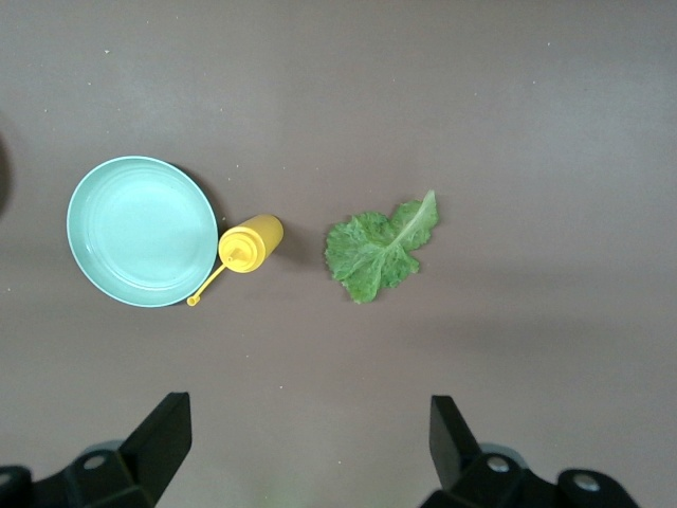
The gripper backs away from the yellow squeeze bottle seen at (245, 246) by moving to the right.
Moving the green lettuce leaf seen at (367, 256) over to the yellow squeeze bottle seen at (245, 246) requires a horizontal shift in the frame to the left.
